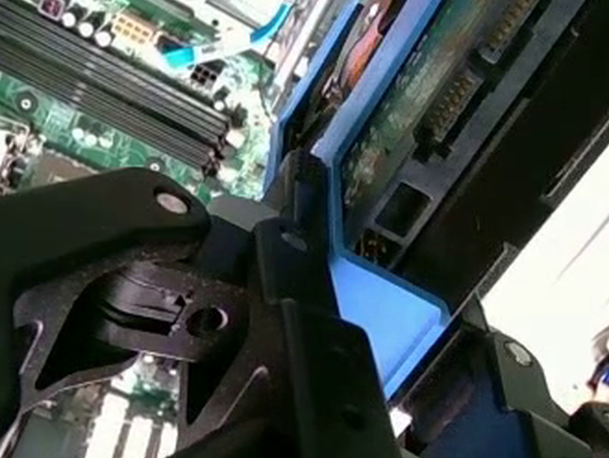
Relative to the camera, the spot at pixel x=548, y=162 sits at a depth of 12.5cm.
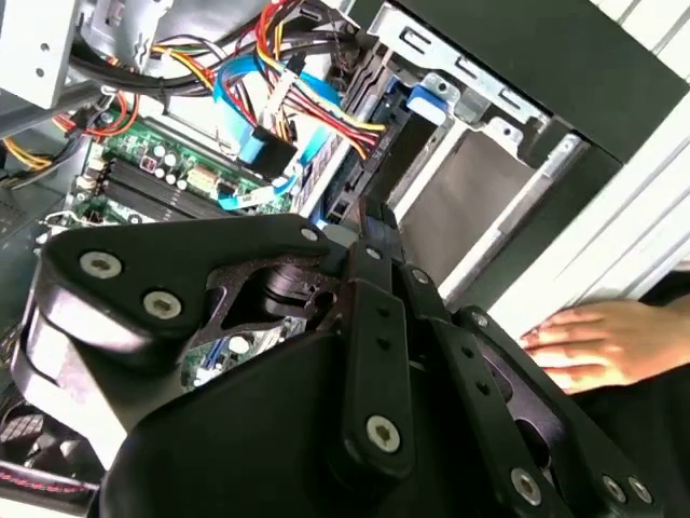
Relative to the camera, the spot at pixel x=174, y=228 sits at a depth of 8.9cm.
